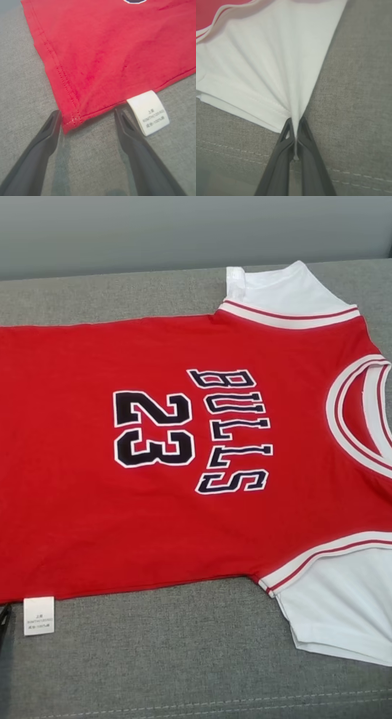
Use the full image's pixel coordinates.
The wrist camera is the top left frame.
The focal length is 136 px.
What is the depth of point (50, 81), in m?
0.134
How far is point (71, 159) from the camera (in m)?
0.106
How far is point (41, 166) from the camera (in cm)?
7.0
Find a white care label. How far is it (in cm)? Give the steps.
Pixel: (149, 113)
Endpoints: (140, 94), (158, 130)
Apparent size = sqrt((158 - 140)^2 + (130 - 94)^2) = 40 px
True size: about 3.1 cm
Depth = focal length * true size / apparent size = 136 * 3.1 / 40 = 10.5 cm
